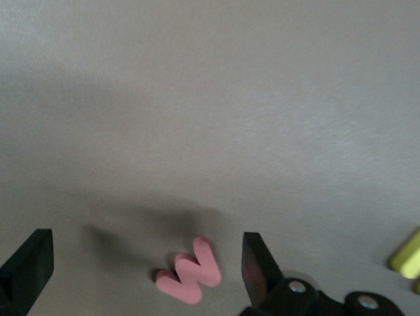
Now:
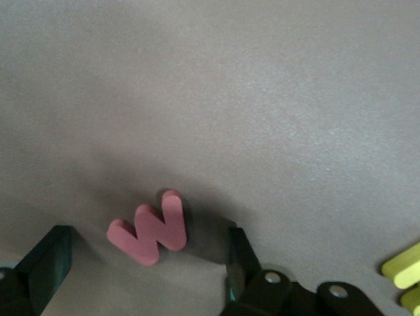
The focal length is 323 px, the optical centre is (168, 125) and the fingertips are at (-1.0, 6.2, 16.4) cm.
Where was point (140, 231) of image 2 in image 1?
[182, 276]
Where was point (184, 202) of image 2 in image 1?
[212, 244]
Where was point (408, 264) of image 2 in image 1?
[410, 256]
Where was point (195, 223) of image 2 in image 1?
[224, 259]
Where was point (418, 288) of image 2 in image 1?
out of view
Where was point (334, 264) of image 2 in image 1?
[348, 268]
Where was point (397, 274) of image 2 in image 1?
[404, 267]
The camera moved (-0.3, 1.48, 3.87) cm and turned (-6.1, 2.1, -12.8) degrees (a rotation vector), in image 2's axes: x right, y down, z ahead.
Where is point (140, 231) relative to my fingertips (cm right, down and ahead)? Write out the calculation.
Match in image 1: (182, 276)
Lens distortion: small
Without the rotation = (182, 276) rotated by (6.1, -2.1, 12.8) degrees = (141, 234)
Parallax in y = 234 - 231 = 3 px, too small to triangulate
Depth by eye ~ 14.3 cm
Right of the camera = (x - centre x) * depth / focal length = (140 - 168) * 14.3 / 323 = -1.2 cm
Down from the camera = (y - centre y) * depth / focal length = (231 - 125) * 14.3 / 323 = 4.7 cm
Offset = (right, down, depth) - fingertips = (-1.2, 4.7, 14.3) - (-1.0, 6.2, 16.4) = (-0.2, -1.5, -2.1) cm
If I closed now, would that point be between the fingertips? maybe
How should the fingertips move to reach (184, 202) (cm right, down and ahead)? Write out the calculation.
Match in image 1: (212, 244)
Lens distortion: small
Without the rotation = (212, 244) rotated by (6.1, -2.1, 12.8) degrees = (176, 211)
Parallax in y = 211 - 202 = 9 px, too small to triangulate
Depth by eye ~ 14.6 cm
Right of the camera = (x - centre x) * depth / focal length = (184 - 168) * 14.6 / 323 = 0.7 cm
Down from the camera = (y - centre y) * depth / focal length = (202 - 125) * 14.6 / 323 = 3.5 cm
Offset = (right, down, depth) - fingertips = (0.7, 3.5, 14.6) - (-1.0, 6.2, 16.4) = (1.7, -2.7, -1.8) cm
If I closed now, would that point be between the fingertips? no
